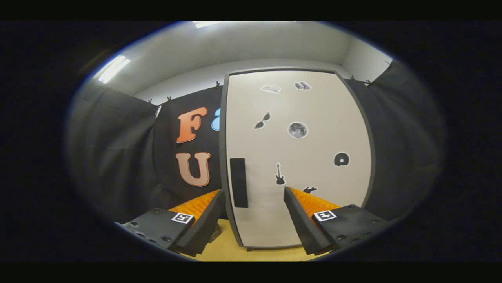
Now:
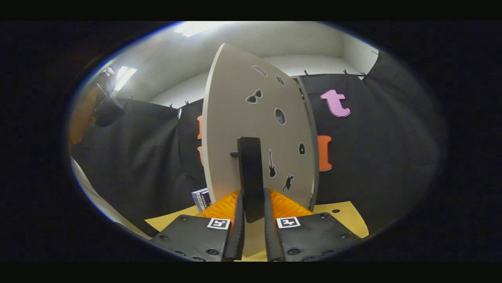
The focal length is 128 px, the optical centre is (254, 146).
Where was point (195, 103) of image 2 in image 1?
[178, 99]
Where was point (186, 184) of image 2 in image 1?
[162, 199]
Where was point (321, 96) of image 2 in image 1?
hidden
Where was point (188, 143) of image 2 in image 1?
[164, 148]
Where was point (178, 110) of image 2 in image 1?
[157, 107]
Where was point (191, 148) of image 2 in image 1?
[168, 154]
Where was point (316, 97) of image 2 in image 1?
hidden
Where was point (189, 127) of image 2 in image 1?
[168, 128]
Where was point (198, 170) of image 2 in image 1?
[177, 182]
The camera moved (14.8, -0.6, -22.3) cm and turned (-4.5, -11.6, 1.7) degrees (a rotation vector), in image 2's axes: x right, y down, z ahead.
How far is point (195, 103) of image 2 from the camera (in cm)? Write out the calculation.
In image 1: (178, 99)
Lens distortion: too large to triangulate
Depth by eye ≈ 133.8 cm
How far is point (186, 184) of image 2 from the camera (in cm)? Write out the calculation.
In image 1: (162, 199)
Lens distortion: too large to triangulate
Depth by eye ≈ 123.4 cm
